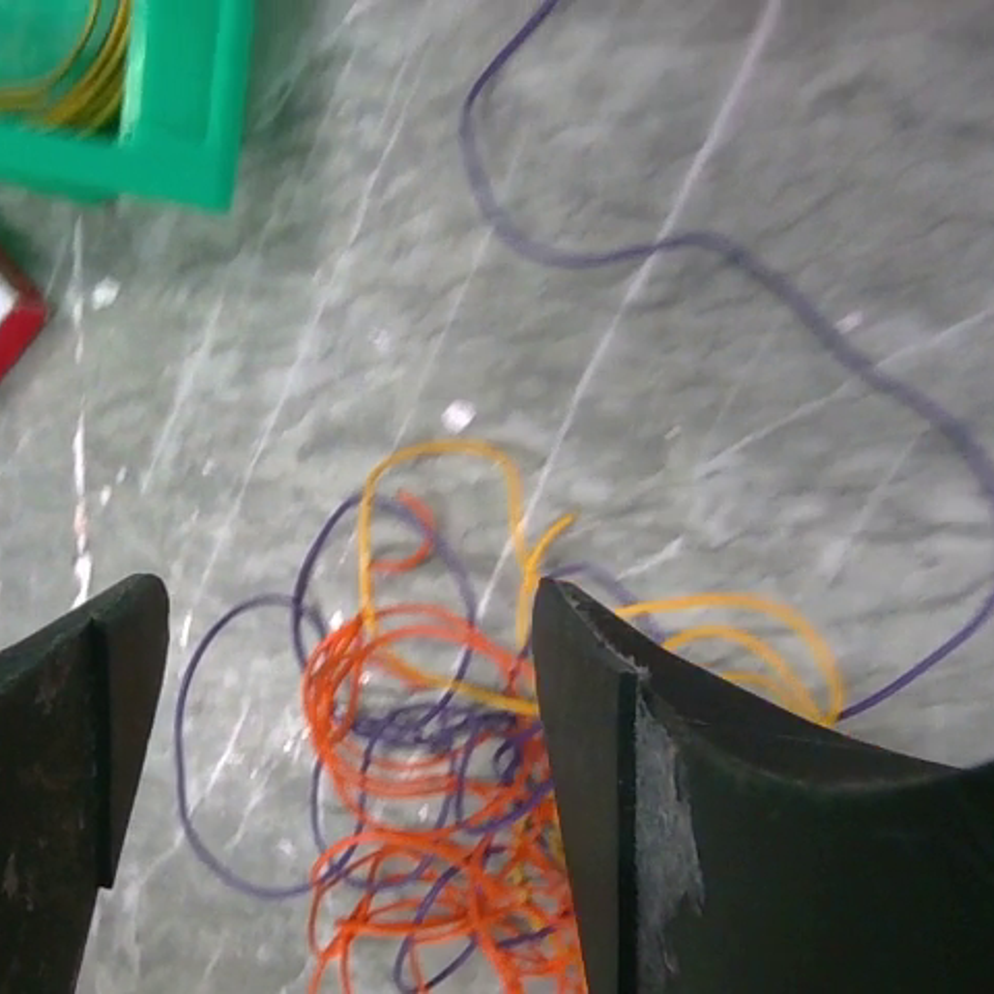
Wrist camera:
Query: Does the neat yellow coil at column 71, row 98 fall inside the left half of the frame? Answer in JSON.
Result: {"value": "yes"}
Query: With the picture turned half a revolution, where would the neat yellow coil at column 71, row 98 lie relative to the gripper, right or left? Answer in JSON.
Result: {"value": "right"}
